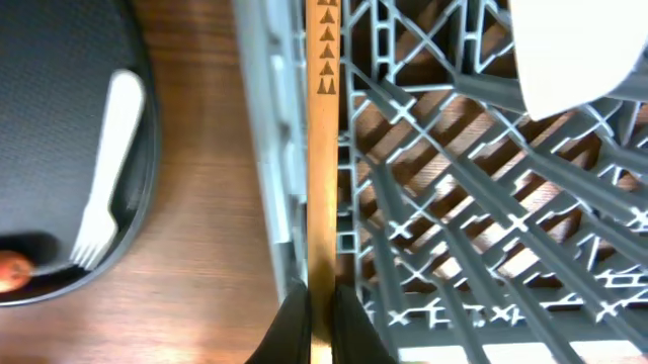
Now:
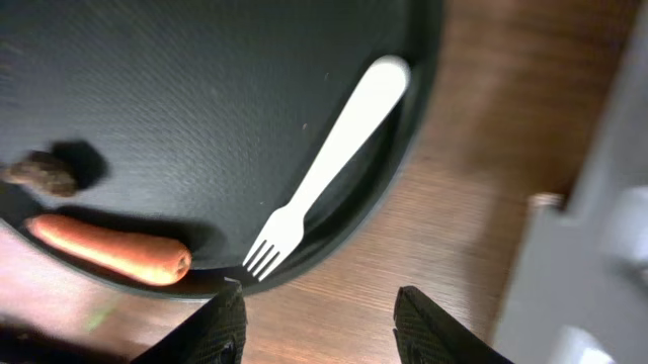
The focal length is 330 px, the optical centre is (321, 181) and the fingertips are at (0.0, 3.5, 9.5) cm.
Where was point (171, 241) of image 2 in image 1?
[3, 252]
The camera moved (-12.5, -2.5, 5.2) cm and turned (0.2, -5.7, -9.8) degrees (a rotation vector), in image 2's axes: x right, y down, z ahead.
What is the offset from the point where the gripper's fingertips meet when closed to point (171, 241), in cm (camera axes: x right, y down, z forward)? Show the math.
In image 1: (3, 252)
Lens distortion: small
Corrected for the turn = (3, 252) rotated by (-0.2, 5.7, 9.8) degrees = (54, 199)
Parallax in x = 54 - 171 = -117 px
Pixels from centre = 54 - 321 = -267 px
Depth = (focal length * move right - pixels from centre * move ahead) / parallax = (330 * (-12.5) - (-267) * 5.2) / (-117) = (-4125 - (-1388.4)) / (-117) = -2736.6 / (-117) = 23.4 cm
Right of the camera = (x - centre x) * depth / focal length = (171 - 321) * 23.4 / 330 = -10.6 cm
Down from the camera = (y - centre y) * depth / focal length = (241 - 181) * 23.4 / 330 = 4.3 cm
From the fingertips = (right, down, depth) - fingertips = (-10.6, 4.3, 23.4) - (0.0, 3.5, 9.5) = (-10.6, 0.8, 13.9) cm
Would the fingertips close on that exact spot? no
